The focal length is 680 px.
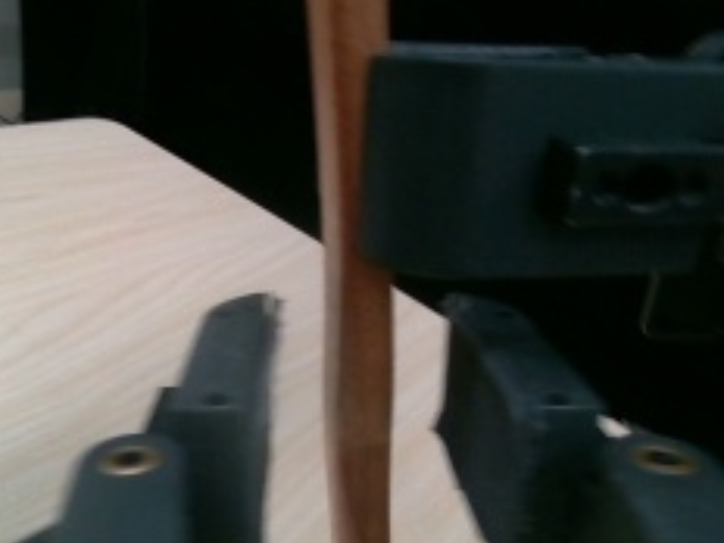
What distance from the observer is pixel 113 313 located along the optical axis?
35.9 cm

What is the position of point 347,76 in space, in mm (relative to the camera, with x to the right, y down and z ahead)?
(-2, -21, 74)

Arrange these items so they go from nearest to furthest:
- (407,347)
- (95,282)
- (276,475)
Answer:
(276,475), (95,282), (407,347)

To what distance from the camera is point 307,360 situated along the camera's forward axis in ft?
1.239

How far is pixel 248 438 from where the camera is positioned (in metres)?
0.074

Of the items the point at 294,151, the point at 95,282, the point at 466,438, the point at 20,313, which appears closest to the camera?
the point at 466,438

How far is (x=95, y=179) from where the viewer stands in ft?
1.593

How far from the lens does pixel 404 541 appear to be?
29.2cm

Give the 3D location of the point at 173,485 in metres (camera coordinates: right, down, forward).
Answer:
(-0.019, 0.021, 0.064)

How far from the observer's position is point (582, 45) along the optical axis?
1075 millimetres

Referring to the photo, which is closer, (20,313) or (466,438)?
(466,438)

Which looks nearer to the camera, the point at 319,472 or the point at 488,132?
the point at 488,132

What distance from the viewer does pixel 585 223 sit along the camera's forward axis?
6.6 cm

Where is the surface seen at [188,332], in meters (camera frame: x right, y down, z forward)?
(-0.096, 0.034, 0.365)

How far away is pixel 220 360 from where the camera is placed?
8.5 cm

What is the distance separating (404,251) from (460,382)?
34 millimetres

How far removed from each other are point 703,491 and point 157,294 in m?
0.354

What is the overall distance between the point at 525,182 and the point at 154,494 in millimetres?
46

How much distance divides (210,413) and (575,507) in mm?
43

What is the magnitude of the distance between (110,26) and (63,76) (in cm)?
13.7

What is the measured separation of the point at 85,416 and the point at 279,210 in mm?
1138

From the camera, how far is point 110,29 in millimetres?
1335
